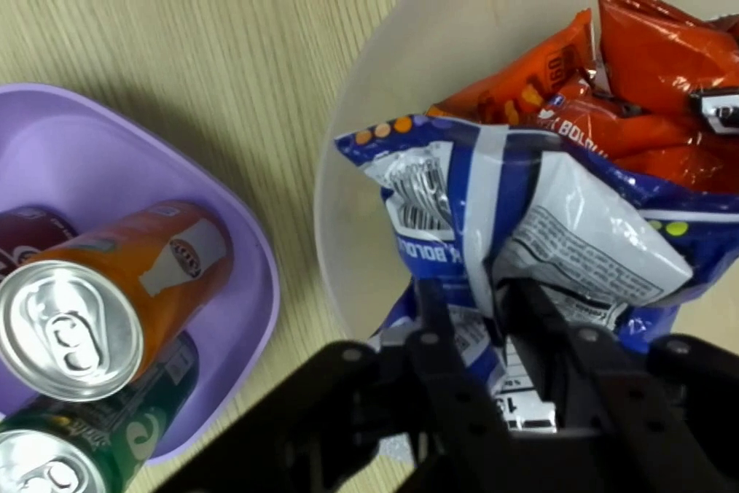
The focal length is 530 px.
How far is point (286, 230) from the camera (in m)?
0.285
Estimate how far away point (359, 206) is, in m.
0.218
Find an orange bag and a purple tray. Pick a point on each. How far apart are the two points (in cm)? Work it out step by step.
Orange bag: pixel (506, 95), depth ≈ 19.5 cm
Purple tray: pixel (33, 146), depth ≈ 27.6 cm
Offset in the image plane ≈ 22.7 cm
Depth offset = 27.6 - 19.5 = 8.1 cm
Total distance = √(offset in the image plane² + depth offset²) = √(22.7² + 8.1²) = 24.1 cm
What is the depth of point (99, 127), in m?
0.271
